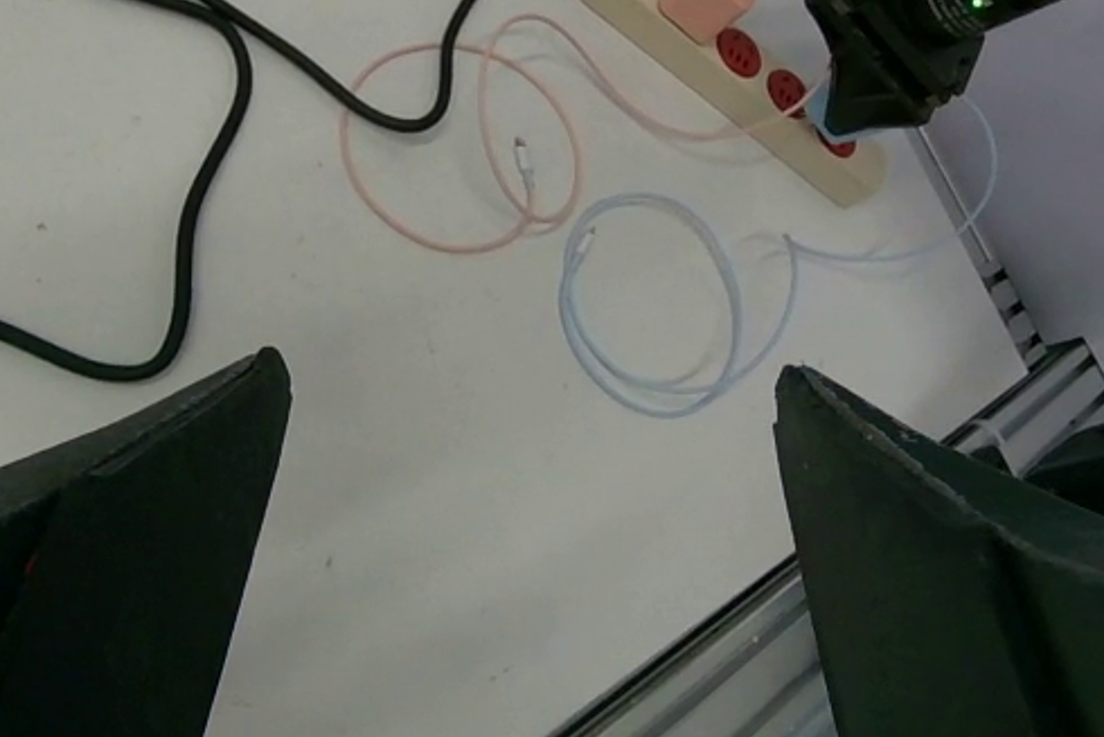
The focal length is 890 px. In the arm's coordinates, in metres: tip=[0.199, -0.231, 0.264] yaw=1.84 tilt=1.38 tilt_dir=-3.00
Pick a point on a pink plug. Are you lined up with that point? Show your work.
Pink plug: pixel (706, 1)
Where the gripper would land if it went straight down: (212, 562)
Error right in the image: about 0.212 m
Error up in the image: about 0.335 m
Image right, in the arm's axes = (cos(yaw), sin(yaw)) = (cos(1.84), sin(1.84)) = (-0.266, 0.964)
Image up, in the arm's axes = (-sin(yaw), cos(yaw)) = (-0.964, -0.266)
Move = error right * image right + error up * image up = 0.212 * (-0.266, 0.964) + 0.335 * (-0.964, -0.266) = (-0.379, 0.115) m
Goal = tip + move = (0.199, -0.231) + (-0.379, 0.115) = (-0.180, -0.116) m
Distance to move = sqrt((-0.379)^2 + 0.115^2) = 0.396 m
Lined up (within 0.02 m)? 0.396 >= 0.02, so no
